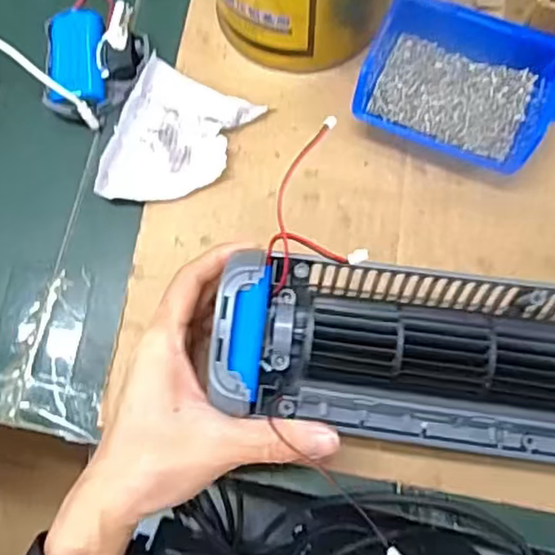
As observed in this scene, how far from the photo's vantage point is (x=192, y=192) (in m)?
0.411

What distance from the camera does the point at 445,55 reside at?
0.420 m

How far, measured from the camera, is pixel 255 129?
0.421 meters

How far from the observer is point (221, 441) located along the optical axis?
30.9 cm

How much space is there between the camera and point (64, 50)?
0.421 m

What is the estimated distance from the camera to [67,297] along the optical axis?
40.2 centimetres

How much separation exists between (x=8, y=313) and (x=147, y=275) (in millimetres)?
92

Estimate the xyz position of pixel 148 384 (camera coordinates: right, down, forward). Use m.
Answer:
(-0.064, 0.051, 0.315)

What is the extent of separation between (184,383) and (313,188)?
15.8 cm

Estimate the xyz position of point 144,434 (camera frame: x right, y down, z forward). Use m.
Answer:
(-0.064, 0.072, 0.307)

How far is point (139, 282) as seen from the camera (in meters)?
0.400

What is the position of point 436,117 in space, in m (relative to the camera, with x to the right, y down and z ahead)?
(0.098, -0.103, 0.410)

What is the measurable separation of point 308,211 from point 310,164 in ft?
0.105

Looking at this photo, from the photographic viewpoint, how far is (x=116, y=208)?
1.350 feet

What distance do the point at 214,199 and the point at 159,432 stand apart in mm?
162

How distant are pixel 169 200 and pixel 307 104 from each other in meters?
0.112

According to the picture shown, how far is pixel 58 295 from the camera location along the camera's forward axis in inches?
15.81

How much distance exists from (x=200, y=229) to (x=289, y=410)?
5.40 inches
